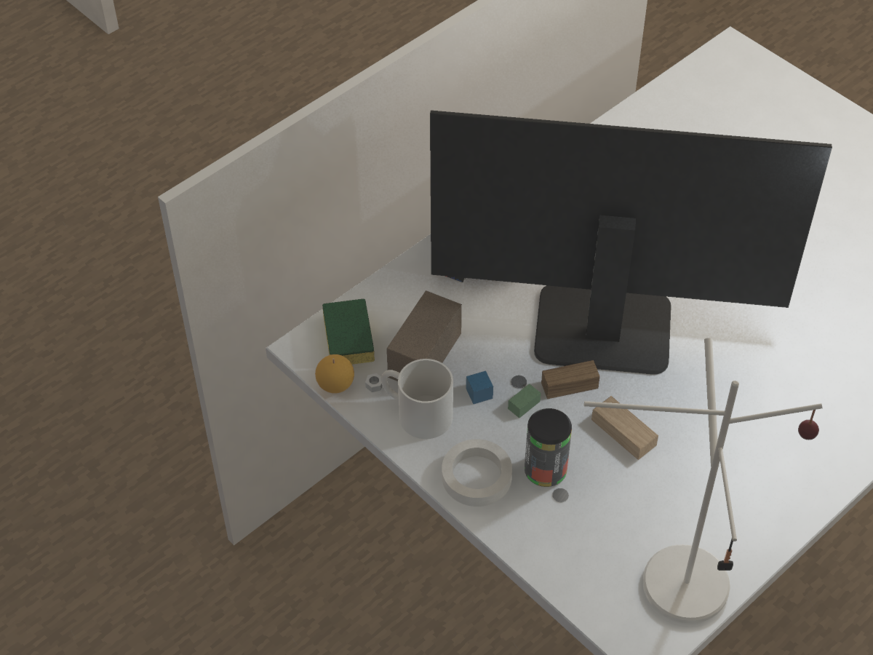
| nearer item, the monitor @ (618, 224) vs the point at (818, 236) | the monitor @ (618, 224) |
| point-to-point distance the block @ (626, 429)–the mug @ (423, 397) | 0.33 meters |
| distance from camera to the sponge @ (349, 330) | 2.52 meters |
